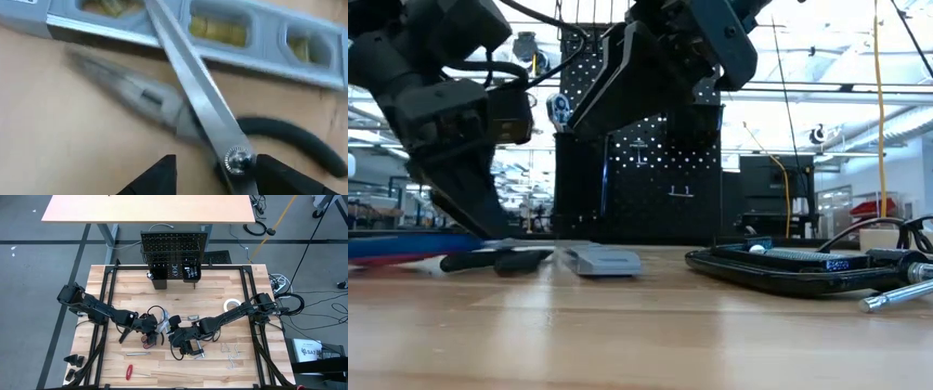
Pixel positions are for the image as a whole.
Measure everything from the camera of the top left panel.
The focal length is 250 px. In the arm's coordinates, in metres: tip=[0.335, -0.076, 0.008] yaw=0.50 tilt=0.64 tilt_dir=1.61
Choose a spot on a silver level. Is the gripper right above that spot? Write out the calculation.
Silver level: at (272, 38)
Going straight down, the gripper lands at: (220, 168)
Error right in the image ≈ 0.033 m
Error up in the image ≈ 0.071 m
Image right, in the arm's axes = (cos(yaw), sin(yaw)) = (cos(0.50), sin(0.50)) = (0.878, 0.479)
Image up, in the arm's axes = (-sin(yaw), cos(yaw)) = (-0.479, 0.878)
Move = error right * image right + error up * image up = 0.033 * (0.878, 0.479) + 0.071 * (-0.479, 0.878) = (-0.005, 0.078) m
Target = tip + move = (0.335, -0.076) + (-0.005, 0.078) = (0.330, 0.002) m
Length of the move = sqrt((-0.005)^2 + 0.078^2) = 0.078 m
Lined up (within 0.02 m)? 0.078 >= 0.02, so no
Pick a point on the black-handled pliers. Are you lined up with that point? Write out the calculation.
Black-handled pliers: at (137, 99)
Going straight down, the gripper lands at: (220, 168)
Error right in the image ≈ -0.036 m
Error up in the image ≈ 0.031 m
Image right, in the arm's axes = (cos(yaw), sin(yaw)) = (cos(0.50), sin(0.50)) = (0.878, 0.479)
Image up, in the arm's axes = (-sin(yaw), cos(yaw)) = (-0.479, 0.878)
Move = error right * image right + error up * image up = -0.036 * (0.878, 0.479) + 0.031 * (-0.479, 0.878) = (-0.046, 0.010) m
Target = tip + move = (0.335, -0.076) + (-0.046, 0.010) = (0.289, -0.066) m
Length of the move = sqrt((-0.046)^2 + 0.010^2) = 0.047 m
Lined up (within 0.02 m)? 0.047 >= 0.02, so no
